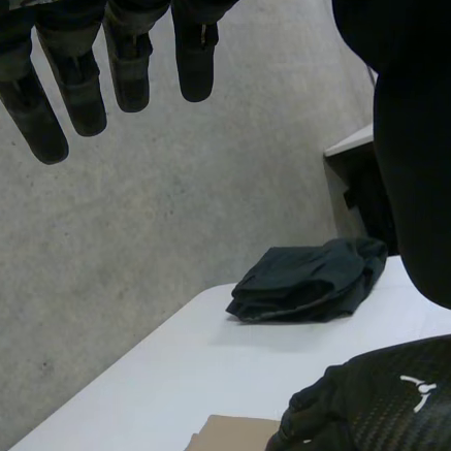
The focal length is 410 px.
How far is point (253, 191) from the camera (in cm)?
126.7
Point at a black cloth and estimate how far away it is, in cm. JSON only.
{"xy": [311, 282], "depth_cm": 59.6}
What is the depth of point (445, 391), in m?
0.20
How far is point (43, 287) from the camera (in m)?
0.71
